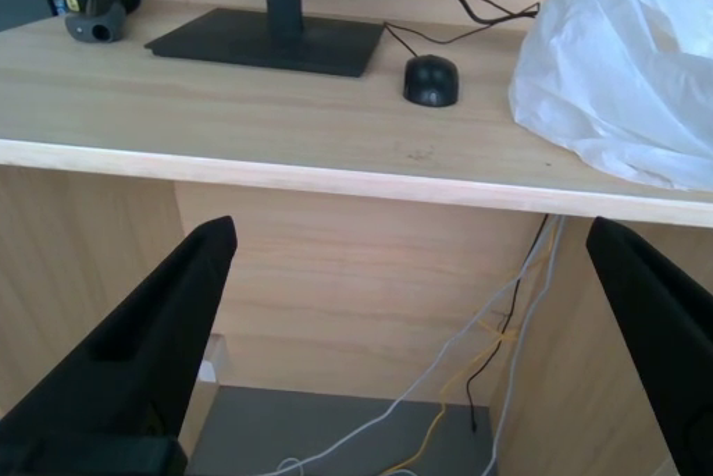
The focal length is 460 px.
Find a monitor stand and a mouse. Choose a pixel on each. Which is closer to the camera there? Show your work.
Monitor stand: pixel (275, 39), depth ≈ 48.6 cm
Mouse: pixel (430, 74), depth ≈ 39.4 cm
Compare the depths: 39.4 < 48.6
Closer to the camera: mouse
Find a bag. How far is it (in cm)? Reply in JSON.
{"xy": [667, 86], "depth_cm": 28.1}
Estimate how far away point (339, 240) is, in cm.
86.9
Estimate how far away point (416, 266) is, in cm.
89.2
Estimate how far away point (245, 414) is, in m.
1.094
